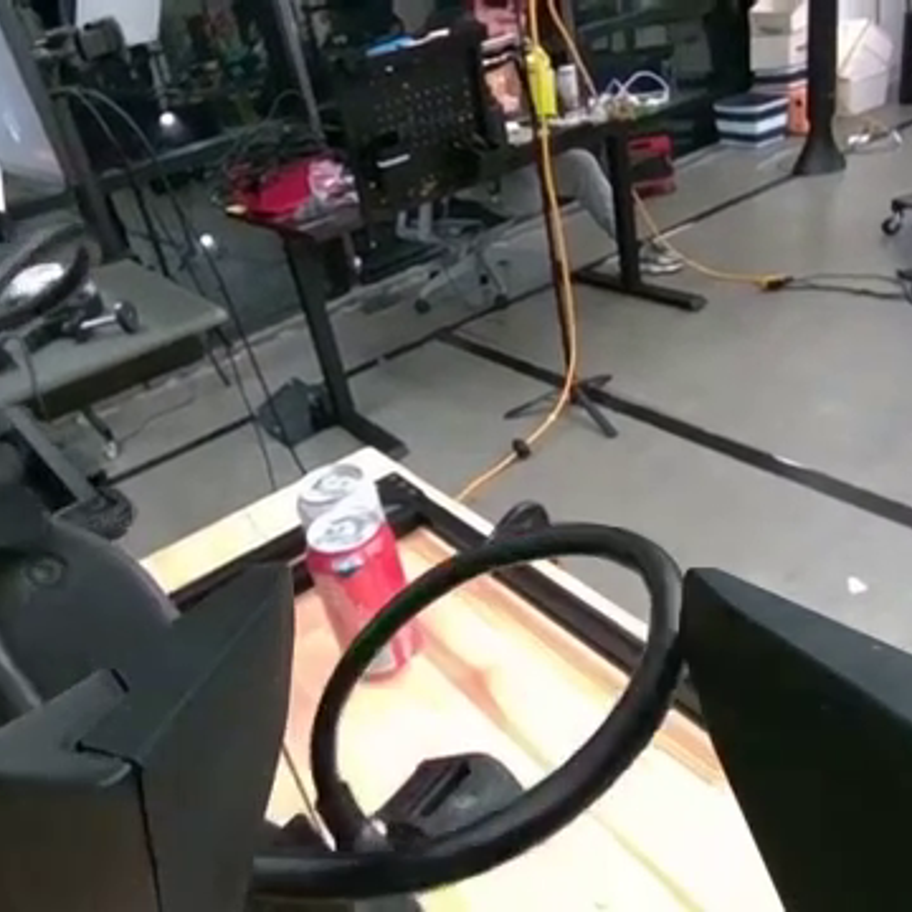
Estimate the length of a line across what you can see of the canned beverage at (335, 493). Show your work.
Real size ≈ 6.2 cm
Edge pixels: (298, 502), (374, 484)
Size in the image = √((374 − 298)² + (502 − 484)²) = 78 px
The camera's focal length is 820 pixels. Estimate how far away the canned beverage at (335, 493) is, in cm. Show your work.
Depth = focal length × real size / size in the image = 820 × 6.2 / 78 = 65.2 cm
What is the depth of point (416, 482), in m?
0.84
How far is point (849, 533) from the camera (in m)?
1.94
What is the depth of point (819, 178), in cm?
432.4
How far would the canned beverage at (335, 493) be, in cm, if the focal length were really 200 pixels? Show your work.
Depth = focal length × real size / size in the image = 200 × 6.2 / 78 = 15.9 cm
